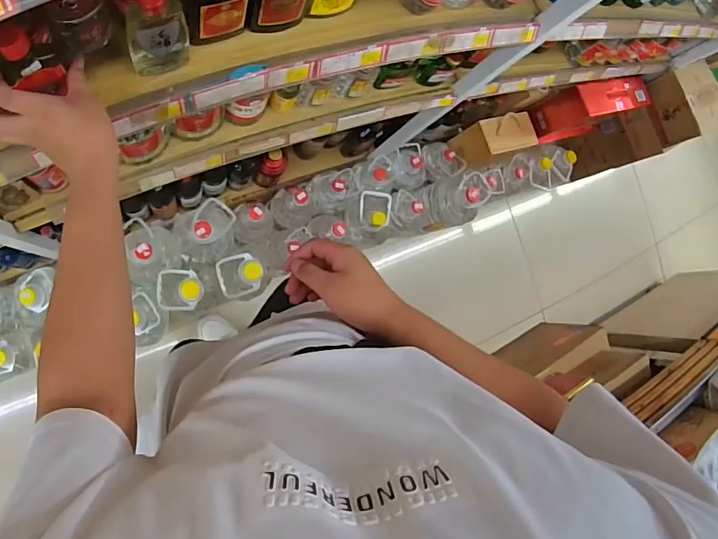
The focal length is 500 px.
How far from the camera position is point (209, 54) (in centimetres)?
52.0

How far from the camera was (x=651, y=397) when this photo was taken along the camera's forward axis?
3.475 ft

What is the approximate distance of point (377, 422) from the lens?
1.061 feet

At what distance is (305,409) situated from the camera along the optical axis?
1.151ft

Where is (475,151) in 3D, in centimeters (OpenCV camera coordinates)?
(36.5, -35.6, 146.6)

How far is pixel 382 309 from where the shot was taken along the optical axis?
1.641 ft

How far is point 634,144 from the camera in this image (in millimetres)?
1509

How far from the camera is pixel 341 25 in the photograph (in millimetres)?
563

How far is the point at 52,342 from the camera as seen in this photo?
37.5 cm

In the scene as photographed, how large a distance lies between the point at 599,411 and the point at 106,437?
0.39 meters

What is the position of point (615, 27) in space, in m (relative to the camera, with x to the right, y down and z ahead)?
(0.506, -0.446, 0.763)

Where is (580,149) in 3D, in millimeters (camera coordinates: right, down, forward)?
(923, -483, 1844)

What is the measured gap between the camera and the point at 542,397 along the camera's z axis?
1.517ft

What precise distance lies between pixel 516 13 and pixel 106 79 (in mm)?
594
